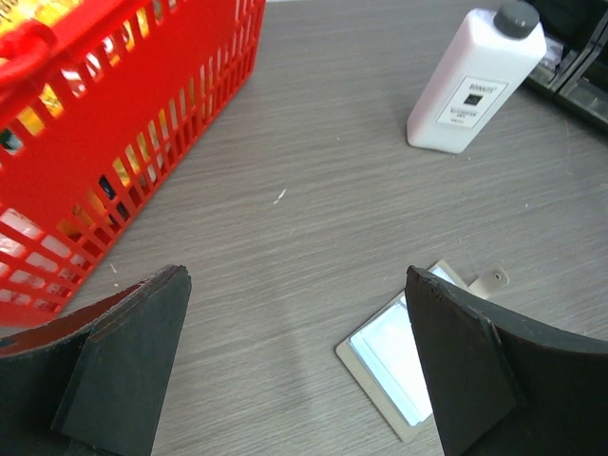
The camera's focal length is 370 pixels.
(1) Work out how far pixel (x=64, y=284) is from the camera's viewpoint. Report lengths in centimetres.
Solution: Roughly 31.0 centimetres from the viewpoint.
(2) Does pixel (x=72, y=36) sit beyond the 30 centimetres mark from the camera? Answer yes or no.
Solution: No.
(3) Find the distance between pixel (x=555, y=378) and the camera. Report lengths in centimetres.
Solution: 6.3 centimetres from the camera.
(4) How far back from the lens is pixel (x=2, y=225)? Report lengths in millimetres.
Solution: I'd say 212 millimetres.
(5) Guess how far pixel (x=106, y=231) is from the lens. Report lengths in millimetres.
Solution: It's about 331 millimetres away.
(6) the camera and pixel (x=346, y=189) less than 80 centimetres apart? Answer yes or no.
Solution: Yes.
